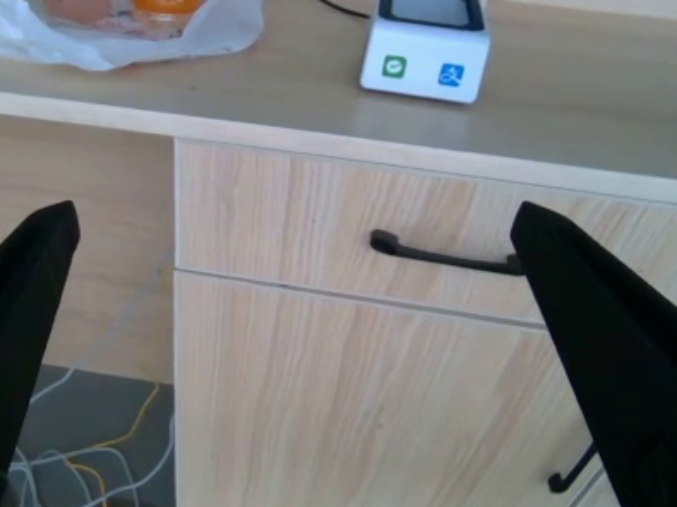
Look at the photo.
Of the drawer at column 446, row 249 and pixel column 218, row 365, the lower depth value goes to the drawer at column 446, row 249.
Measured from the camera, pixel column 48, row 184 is 1027 millimetres away.
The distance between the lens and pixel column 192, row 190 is 457 millimetres.
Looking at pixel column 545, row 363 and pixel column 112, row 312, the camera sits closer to pixel column 545, row 363.
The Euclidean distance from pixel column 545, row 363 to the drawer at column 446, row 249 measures 164 millimetres.
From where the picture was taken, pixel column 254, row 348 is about 565 millimetres away.
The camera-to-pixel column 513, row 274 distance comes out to 477 millimetres.
